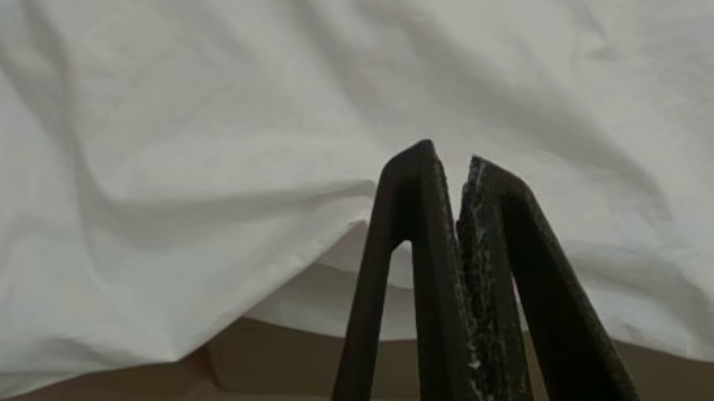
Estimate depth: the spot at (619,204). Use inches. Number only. 14.2
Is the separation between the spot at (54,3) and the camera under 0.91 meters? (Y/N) Y
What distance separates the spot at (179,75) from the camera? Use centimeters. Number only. 38.0
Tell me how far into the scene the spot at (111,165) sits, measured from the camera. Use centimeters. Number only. 38.3
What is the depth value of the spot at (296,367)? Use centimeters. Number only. 79.7
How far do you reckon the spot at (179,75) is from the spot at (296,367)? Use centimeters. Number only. 46.9
